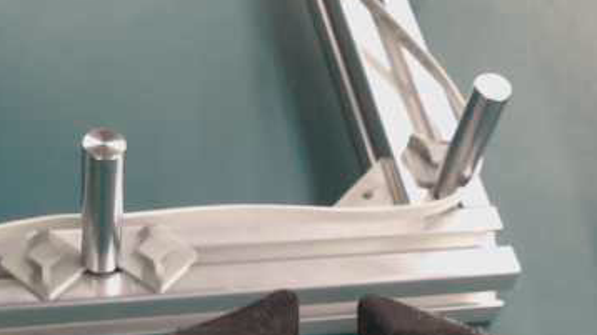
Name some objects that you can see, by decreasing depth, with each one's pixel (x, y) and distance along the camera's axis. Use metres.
silver metal pin: [491, 92]; 0.337 m
silver metal pin: [104, 150]; 0.291 m

